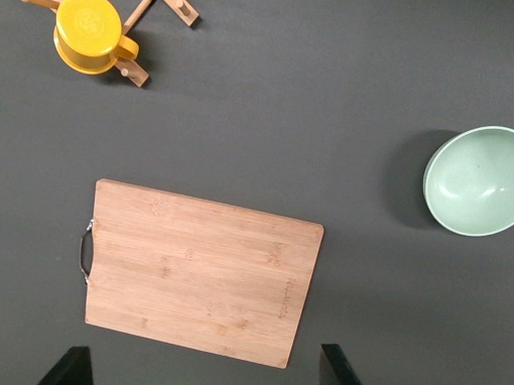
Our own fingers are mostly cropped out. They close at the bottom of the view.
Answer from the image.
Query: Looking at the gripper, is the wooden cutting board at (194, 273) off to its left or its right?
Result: left
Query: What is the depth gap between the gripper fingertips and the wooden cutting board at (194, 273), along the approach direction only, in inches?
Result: Approx. 16.4 inches.
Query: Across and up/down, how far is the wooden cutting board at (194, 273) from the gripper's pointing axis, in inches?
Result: Left by 1.8 inches / down by 2.0 inches.
